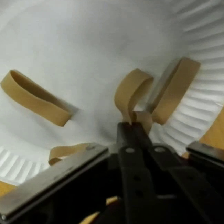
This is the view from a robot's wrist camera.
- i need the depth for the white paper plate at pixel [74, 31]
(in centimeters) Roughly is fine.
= 17
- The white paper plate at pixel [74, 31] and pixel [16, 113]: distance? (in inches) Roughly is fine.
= 3
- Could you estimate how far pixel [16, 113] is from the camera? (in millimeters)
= 198
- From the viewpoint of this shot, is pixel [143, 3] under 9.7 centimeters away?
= no
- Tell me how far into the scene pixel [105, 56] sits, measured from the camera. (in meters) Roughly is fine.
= 0.18
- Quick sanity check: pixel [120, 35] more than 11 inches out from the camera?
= no
